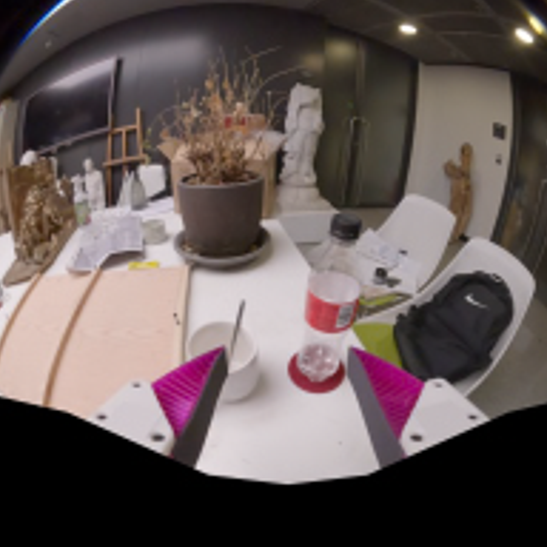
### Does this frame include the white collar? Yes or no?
No

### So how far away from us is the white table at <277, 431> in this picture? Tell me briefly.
Roughly 277 millimetres from the viewpoint.

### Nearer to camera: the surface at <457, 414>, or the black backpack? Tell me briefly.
Going with the surface at <457, 414>.

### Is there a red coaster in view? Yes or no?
Yes

